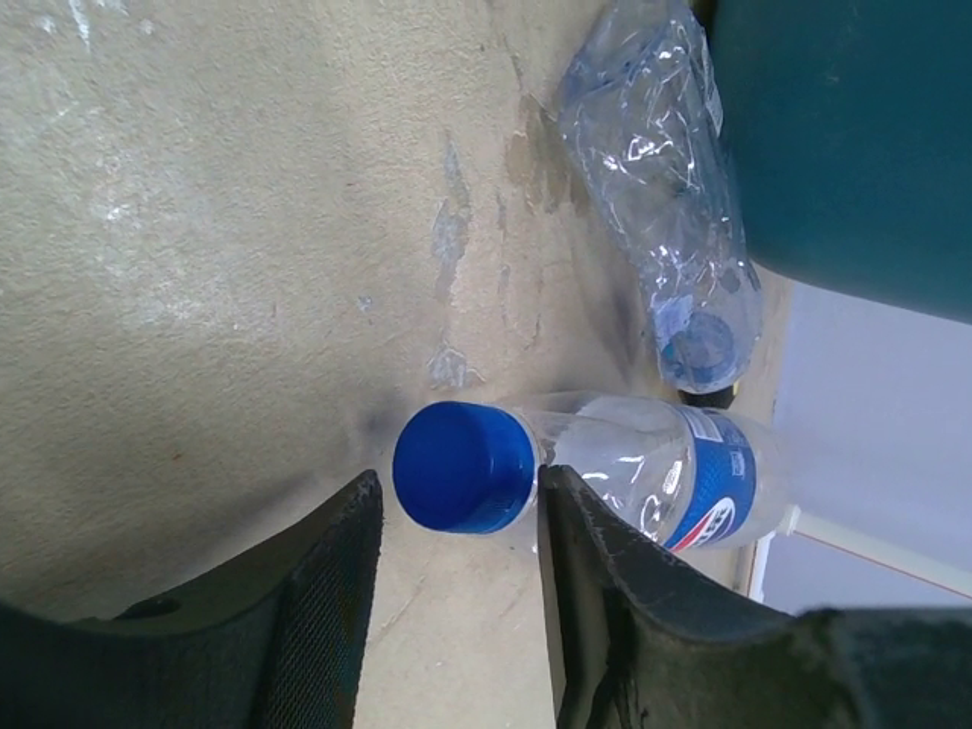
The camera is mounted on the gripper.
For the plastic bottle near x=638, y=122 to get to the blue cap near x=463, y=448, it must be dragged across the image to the left.
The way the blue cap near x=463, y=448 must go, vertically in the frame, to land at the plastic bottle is up.
